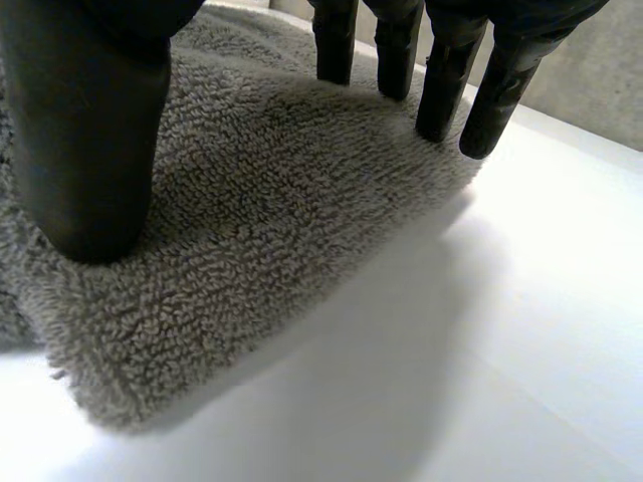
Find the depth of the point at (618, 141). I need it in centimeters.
About 52.0 centimeters.
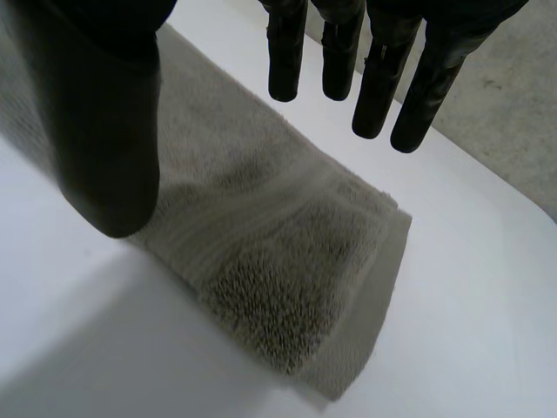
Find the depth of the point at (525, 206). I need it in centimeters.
About 54.9 centimeters.
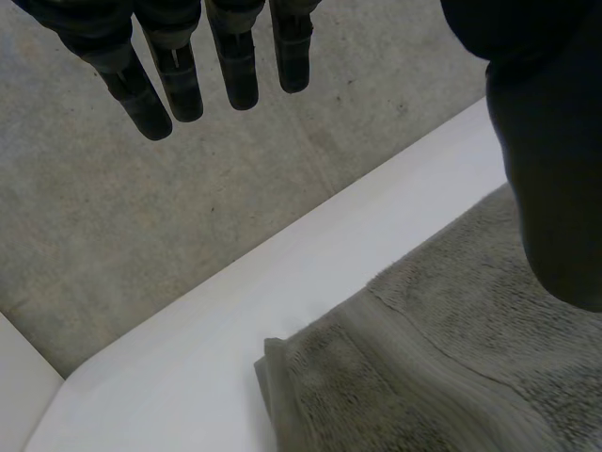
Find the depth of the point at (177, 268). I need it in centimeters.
About 64.5 centimeters.
